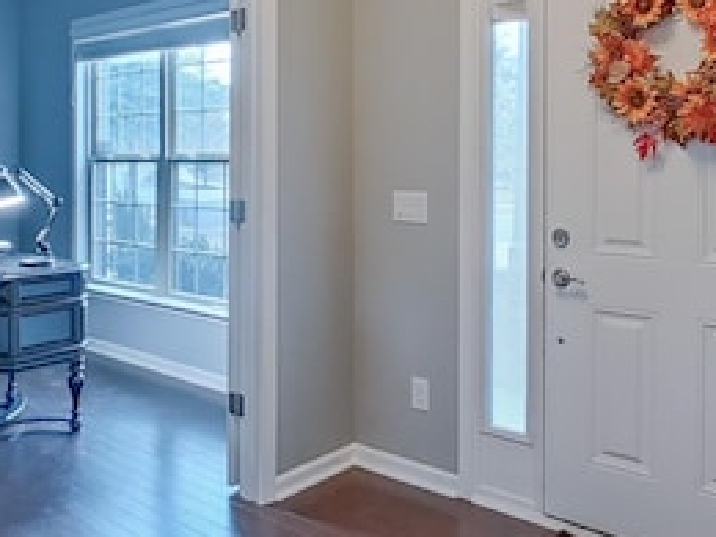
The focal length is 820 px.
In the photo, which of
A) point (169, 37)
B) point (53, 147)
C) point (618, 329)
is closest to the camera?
point (618, 329)

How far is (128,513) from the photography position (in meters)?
3.13

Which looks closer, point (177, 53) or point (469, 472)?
point (469, 472)

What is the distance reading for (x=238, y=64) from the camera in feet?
10.1

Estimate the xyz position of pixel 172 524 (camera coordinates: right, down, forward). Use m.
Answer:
(-0.66, 0.89, 3.05)

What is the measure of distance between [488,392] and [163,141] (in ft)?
9.08

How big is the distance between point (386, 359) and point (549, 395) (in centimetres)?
74

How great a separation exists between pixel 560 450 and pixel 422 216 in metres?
0.99

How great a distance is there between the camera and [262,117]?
3094 millimetres

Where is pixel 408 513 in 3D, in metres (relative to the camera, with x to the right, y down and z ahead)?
(0.18, 0.88, 3.19)

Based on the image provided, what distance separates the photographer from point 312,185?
3.32 metres

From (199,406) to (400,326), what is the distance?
4.99 ft

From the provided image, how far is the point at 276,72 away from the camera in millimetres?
3104

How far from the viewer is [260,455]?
3231mm

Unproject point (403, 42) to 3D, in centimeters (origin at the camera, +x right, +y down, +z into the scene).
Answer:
(18, -92, 326)

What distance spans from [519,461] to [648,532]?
19.4 inches

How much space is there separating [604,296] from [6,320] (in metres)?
2.49

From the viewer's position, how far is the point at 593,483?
2964 mm

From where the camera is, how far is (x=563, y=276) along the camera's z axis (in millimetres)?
2935

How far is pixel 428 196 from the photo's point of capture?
326 centimetres

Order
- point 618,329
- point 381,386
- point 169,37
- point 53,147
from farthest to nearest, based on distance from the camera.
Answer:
point 53,147
point 169,37
point 381,386
point 618,329

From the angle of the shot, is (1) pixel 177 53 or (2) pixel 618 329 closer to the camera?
(2) pixel 618 329
